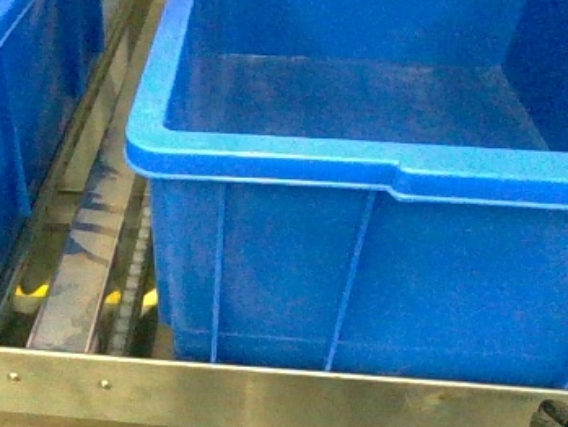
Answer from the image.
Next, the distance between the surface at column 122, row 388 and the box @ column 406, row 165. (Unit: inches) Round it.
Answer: Looks like 8 inches.
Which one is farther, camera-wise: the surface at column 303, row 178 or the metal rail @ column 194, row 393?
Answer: The metal rail @ column 194, row 393 lies farther out.
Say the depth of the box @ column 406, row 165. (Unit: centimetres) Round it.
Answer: 28 centimetres.
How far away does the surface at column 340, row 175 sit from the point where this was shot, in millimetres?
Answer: It's 280 millimetres away.
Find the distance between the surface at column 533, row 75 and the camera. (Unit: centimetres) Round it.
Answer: It's about 69 centimetres away.
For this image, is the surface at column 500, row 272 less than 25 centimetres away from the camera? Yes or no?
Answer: No.
